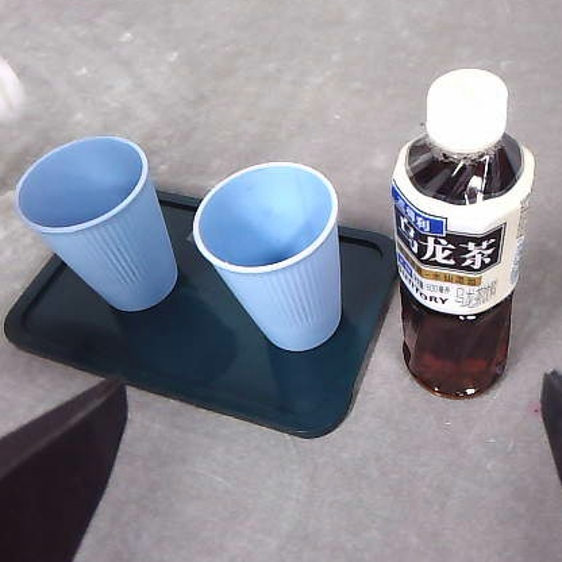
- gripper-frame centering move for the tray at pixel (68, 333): left by 19.0 centimeters, then down by 14.3 centimeters
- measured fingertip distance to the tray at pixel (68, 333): 36.9 centimeters
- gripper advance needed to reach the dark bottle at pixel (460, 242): 13.5 centimeters
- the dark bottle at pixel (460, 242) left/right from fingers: right by 5.2 centimeters
